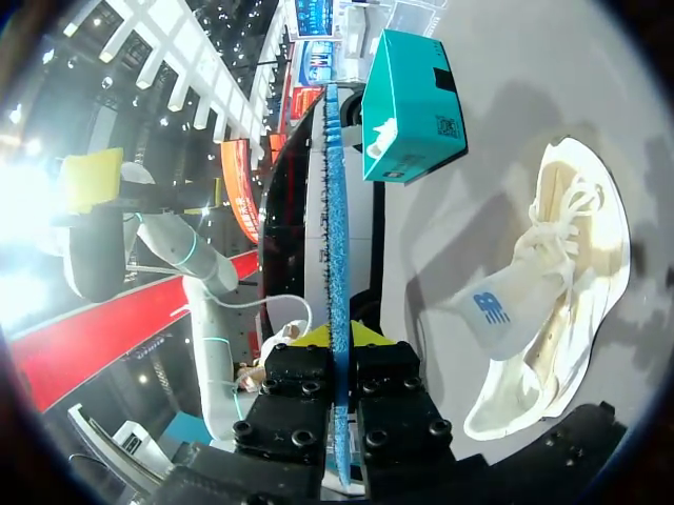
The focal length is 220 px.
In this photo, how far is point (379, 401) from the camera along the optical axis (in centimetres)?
6.5

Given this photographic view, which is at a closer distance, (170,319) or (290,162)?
(290,162)

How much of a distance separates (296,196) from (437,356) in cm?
248.4

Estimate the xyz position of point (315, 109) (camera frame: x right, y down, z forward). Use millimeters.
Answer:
(-310, -1743, 2537)

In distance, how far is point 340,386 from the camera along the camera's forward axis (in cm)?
8.2

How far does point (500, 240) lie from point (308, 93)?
6778 mm

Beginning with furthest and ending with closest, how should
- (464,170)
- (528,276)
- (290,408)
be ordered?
(464,170) → (528,276) → (290,408)

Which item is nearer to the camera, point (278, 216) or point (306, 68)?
point (278, 216)

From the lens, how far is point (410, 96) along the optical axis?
32.3 cm

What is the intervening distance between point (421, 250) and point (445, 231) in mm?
140

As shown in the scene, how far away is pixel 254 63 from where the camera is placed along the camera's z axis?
5.442m

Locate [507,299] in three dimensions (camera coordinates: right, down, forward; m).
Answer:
(0.105, 0.035, 0.108)

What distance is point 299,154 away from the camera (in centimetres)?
258.8

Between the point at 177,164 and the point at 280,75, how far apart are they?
4399mm

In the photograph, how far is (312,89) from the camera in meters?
5.328

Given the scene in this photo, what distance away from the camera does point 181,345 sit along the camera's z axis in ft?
14.022

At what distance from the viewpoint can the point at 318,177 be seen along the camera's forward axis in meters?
2.602
